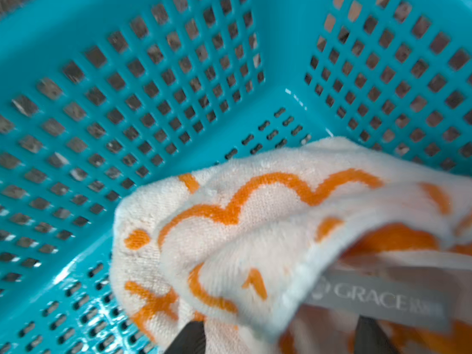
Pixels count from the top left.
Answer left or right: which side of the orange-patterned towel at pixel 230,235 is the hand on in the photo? right
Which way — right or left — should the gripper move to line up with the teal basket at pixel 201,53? left
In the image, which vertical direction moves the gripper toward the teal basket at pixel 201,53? up
